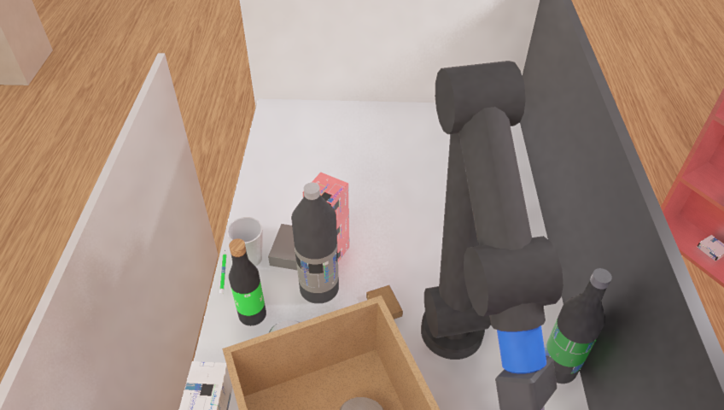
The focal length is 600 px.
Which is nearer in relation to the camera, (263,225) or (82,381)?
(82,381)

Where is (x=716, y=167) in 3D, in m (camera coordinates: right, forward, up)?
(1.360, 2.314, 0.142)

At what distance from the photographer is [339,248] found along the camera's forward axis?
1363 millimetres

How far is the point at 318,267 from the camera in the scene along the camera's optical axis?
4.006 ft

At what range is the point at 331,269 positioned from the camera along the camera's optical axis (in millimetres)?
1246

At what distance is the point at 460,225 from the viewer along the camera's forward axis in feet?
3.357

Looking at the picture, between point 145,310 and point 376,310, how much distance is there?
80.4 centimetres

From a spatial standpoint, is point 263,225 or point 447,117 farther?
point 263,225

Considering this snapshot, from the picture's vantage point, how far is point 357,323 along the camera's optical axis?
3.722 feet

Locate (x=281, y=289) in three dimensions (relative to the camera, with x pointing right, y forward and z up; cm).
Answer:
(-17.9, 133.9, -18.7)

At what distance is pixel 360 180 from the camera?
1579 millimetres

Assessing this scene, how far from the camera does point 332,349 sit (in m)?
1.167

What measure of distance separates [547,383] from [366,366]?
43.5 cm

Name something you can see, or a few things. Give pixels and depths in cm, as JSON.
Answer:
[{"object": "cup", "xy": [248, 233], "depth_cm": 138.0}, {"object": "bottle", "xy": [246, 285], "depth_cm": 117.3}]

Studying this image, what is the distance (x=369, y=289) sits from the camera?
4.397ft

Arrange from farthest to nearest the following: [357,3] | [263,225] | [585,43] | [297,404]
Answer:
1. [357,3]
2. [263,225]
3. [585,43]
4. [297,404]

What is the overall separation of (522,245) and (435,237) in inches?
24.19

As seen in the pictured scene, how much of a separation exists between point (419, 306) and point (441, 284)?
0.613ft
